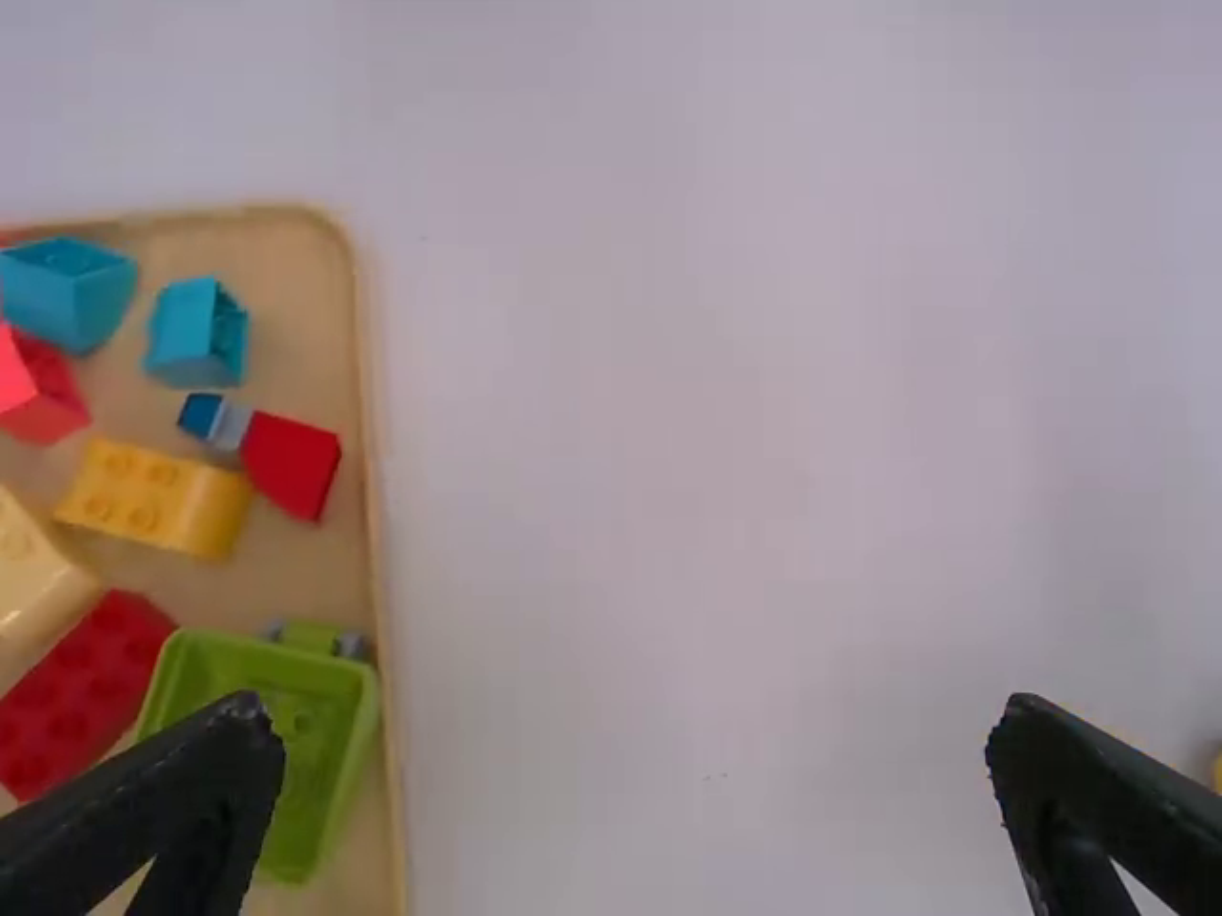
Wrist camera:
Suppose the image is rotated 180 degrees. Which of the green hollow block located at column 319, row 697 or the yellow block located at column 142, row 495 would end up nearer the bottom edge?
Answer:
The yellow block.
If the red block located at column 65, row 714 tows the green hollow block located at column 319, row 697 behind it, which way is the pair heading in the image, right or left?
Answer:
Left.
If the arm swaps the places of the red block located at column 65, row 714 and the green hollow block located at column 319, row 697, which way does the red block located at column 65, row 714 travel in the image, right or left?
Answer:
Right.
